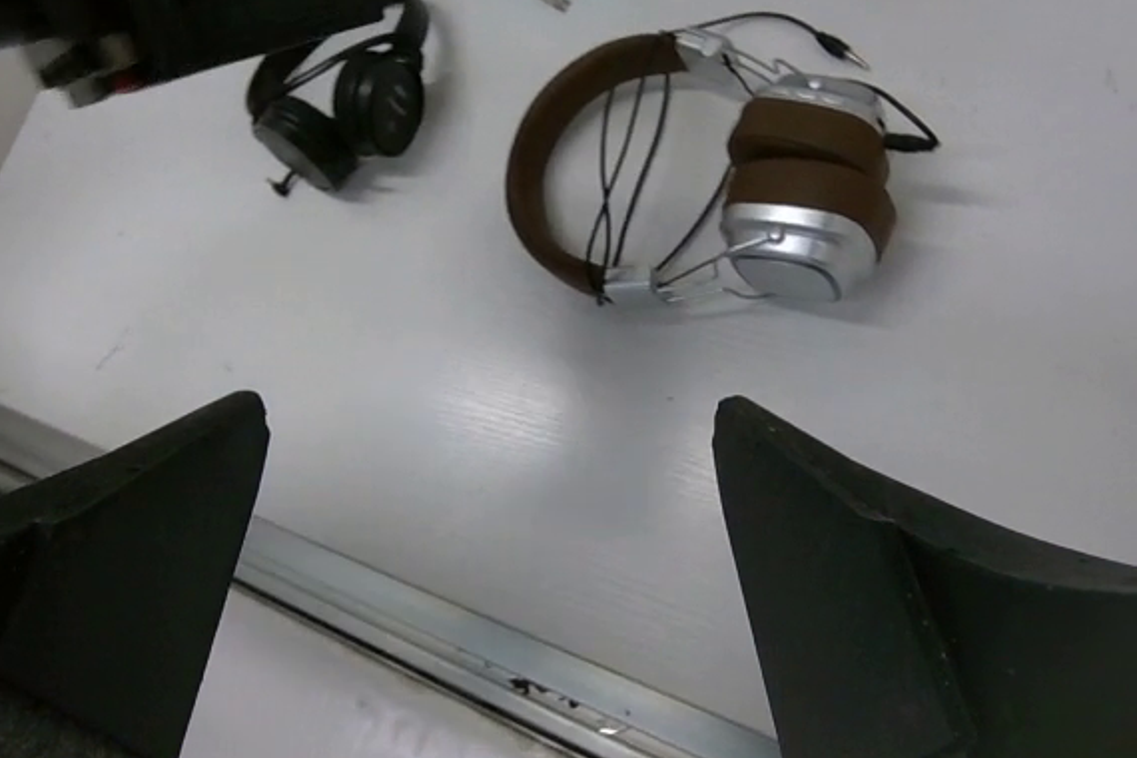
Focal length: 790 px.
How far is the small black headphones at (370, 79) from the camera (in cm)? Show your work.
True size ≈ 12.9 cm
Edge pixels: (271, 151), (426, 39)
Size in pixels = √((426 − 271)² + (151 − 39)²) = 191 px
Distance from the camera = focal length × true size / size in pixels = 790 × 12.9 / 191 = 53.4 cm
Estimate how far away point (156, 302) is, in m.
0.592
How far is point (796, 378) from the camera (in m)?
0.385
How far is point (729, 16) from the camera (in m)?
0.465
